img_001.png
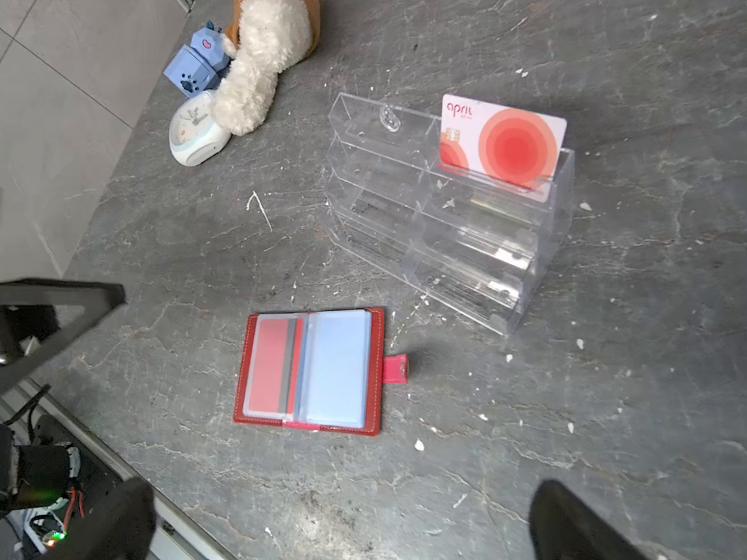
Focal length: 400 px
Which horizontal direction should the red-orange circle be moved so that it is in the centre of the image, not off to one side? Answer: left
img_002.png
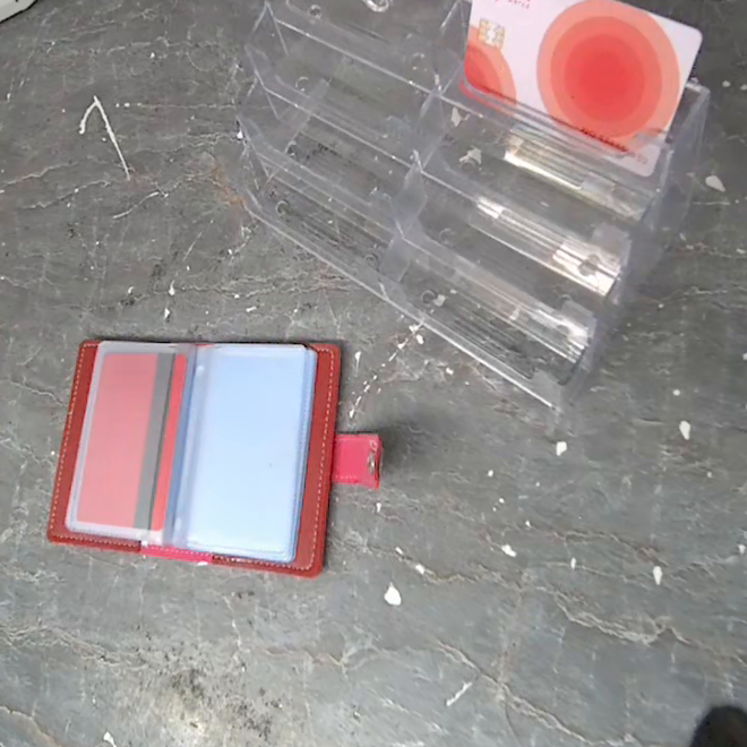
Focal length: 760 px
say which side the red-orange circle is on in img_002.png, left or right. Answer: right
